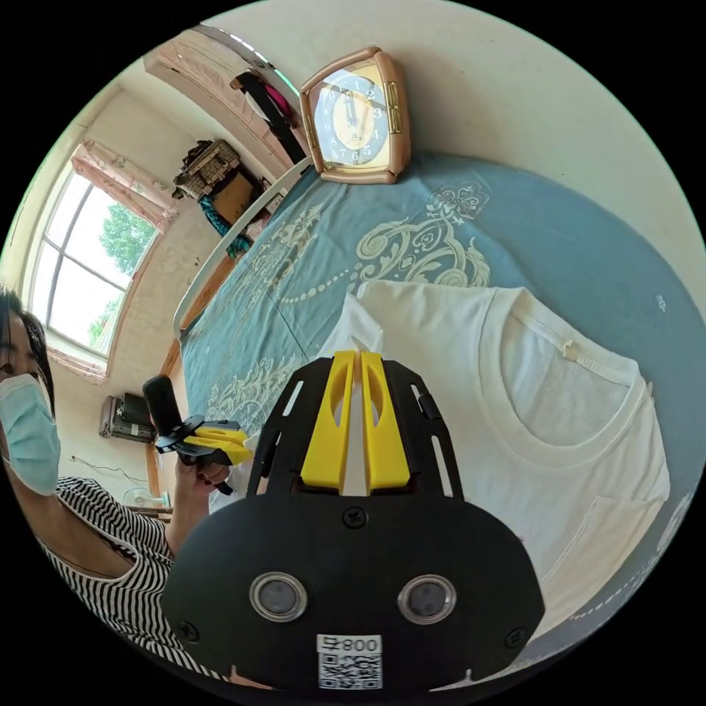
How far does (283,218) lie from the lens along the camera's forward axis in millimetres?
796

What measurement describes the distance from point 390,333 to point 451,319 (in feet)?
0.370

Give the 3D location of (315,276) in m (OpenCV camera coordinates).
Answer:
(-0.111, -0.232, 0.543)

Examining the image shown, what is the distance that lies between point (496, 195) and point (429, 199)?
17.7 cm

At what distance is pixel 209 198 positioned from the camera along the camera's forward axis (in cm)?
154.5

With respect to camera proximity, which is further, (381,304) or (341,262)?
(341,262)

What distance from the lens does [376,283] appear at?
0.417m

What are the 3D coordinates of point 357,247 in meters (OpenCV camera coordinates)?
(0.005, -0.297, 0.498)

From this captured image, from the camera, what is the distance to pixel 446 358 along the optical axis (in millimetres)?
319

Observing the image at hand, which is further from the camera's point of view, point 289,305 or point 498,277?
point 289,305

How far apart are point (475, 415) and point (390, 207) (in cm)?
56.6

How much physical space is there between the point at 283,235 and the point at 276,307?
1.263 feet

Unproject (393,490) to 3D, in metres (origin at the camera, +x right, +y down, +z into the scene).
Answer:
(0.012, 0.043, 0.060)

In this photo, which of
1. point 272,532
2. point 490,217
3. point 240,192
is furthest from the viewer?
point 240,192

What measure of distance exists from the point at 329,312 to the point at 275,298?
0.243 m

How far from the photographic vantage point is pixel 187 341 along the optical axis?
927 millimetres

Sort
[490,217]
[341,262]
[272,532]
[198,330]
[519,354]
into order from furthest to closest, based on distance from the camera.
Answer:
[198,330] > [341,262] > [490,217] > [519,354] > [272,532]

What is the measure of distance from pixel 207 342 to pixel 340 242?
71.3cm

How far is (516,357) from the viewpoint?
0.260 m

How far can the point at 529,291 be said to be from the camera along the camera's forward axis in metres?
0.266

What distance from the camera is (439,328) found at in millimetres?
336

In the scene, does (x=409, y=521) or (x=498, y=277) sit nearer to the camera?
(x=409, y=521)

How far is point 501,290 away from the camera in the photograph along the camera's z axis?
281 mm
